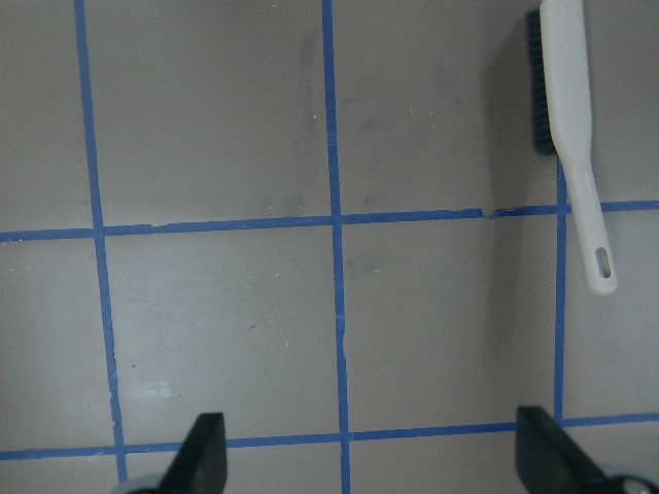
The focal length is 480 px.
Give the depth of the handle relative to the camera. about 0.431 m
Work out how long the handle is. about 0.121 m
